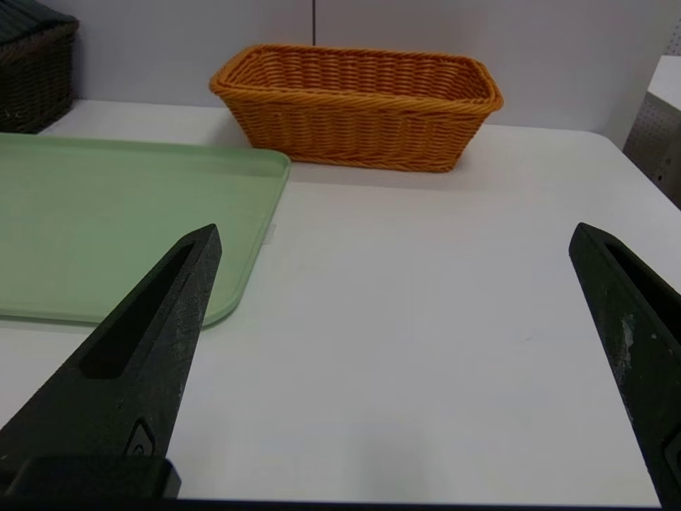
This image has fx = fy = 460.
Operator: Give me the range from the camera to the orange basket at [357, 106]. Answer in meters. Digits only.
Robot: 0.431
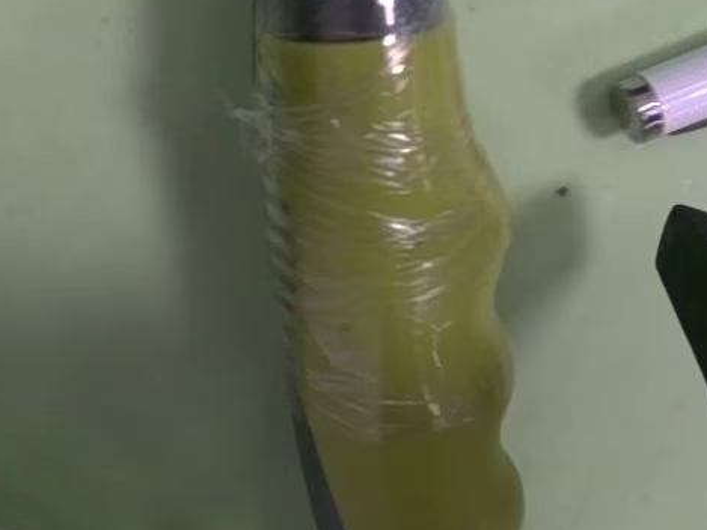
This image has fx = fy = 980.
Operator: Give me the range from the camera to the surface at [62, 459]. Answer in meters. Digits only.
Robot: 0.143
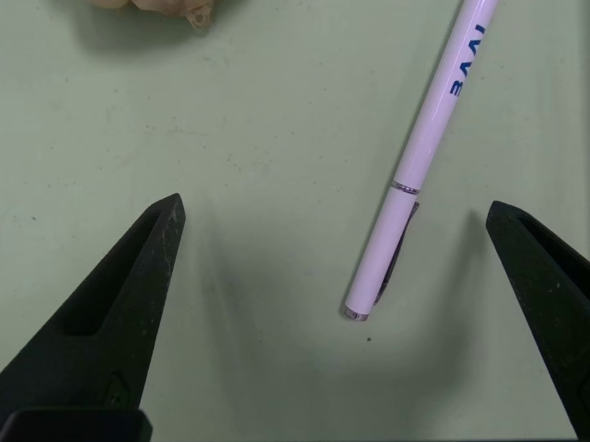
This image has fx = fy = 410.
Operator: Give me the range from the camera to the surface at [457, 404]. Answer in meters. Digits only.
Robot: 0.150
